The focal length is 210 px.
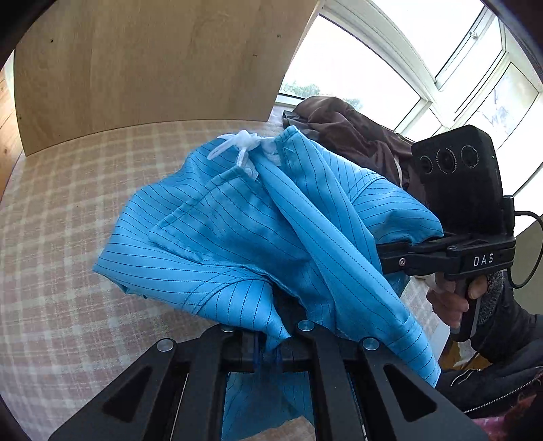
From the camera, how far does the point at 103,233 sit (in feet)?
0.553

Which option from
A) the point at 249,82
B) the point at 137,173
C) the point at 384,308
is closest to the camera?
the point at 384,308

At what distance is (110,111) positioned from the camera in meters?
0.257

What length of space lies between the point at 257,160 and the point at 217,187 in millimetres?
23

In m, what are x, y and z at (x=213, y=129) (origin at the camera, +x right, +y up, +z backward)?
(-0.093, 0.165, -0.311)

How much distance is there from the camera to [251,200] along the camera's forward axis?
0.309 ft

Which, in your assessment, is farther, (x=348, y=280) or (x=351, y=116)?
(x=351, y=116)

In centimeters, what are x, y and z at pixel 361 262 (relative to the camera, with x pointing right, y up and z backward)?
(3.8, -1.4, -8.1)

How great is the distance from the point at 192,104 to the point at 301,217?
0.377 m

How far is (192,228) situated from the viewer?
9.4 centimetres

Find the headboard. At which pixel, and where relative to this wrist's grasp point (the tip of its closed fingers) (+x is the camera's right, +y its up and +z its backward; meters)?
(152,68), offset (-0.212, 0.327, -0.120)

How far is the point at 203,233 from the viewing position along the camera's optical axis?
0.096 metres

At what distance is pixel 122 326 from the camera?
0.447ft

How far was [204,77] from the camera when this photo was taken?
12.14 inches

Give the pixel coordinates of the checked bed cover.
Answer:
[68,210]

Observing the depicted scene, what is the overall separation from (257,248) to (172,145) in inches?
9.79

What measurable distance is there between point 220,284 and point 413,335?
0.290ft

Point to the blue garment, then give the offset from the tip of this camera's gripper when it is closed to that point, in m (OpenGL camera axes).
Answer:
(257, 231), offset (-0.005, 0.034, 0.038)

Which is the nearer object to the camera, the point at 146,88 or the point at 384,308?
the point at 384,308

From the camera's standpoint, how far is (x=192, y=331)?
0.162m
